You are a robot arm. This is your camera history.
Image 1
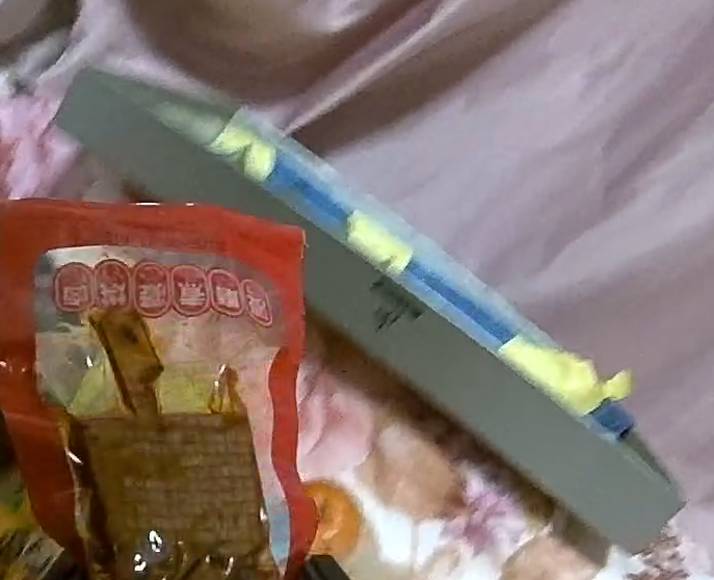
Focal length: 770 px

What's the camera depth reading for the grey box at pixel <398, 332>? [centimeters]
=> I'd estimate 32.4cm.
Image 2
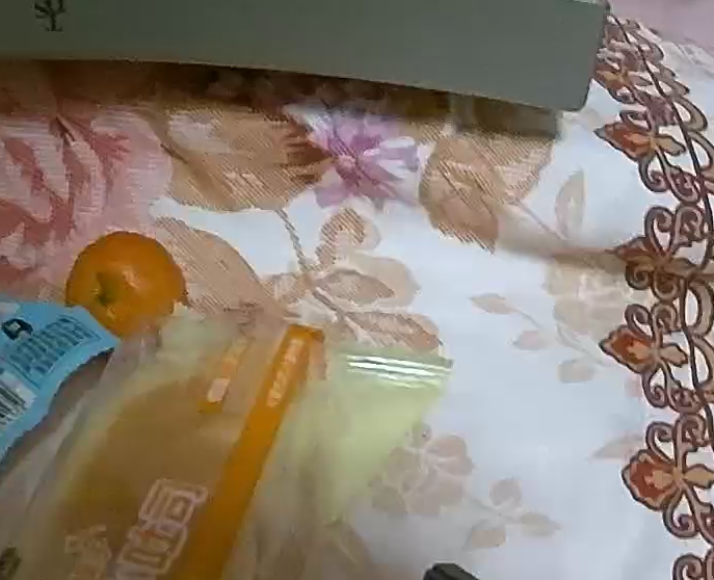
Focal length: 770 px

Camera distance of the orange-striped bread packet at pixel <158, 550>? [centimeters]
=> It's 12.0cm away.
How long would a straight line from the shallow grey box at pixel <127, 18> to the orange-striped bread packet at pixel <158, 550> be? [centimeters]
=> Best guess: 15.3cm.
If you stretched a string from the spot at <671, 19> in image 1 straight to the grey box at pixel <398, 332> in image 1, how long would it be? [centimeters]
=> About 50.1cm, straight-line.
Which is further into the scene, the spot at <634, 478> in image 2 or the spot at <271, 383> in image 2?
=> That would be the spot at <634, 478> in image 2.
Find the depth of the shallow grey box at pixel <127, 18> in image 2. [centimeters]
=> About 20.6cm from the camera.
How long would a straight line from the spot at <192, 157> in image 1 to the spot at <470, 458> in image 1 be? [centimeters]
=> They're about 18.5cm apart.
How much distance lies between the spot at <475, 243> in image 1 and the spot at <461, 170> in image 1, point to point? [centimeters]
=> I get 6.4cm.
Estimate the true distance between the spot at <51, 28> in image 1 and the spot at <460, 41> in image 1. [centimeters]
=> It's about 32.7cm.
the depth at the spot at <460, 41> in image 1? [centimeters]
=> The camera is 62.5cm from the spot at <460, 41> in image 1.
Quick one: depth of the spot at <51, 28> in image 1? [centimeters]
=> The spot at <51, 28> in image 1 sits about 50.7cm away.
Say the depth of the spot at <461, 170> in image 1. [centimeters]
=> Estimated at 66.4cm.
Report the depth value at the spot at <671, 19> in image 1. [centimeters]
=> The camera is 64.0cm from the spot at <671, 19> in image 1.
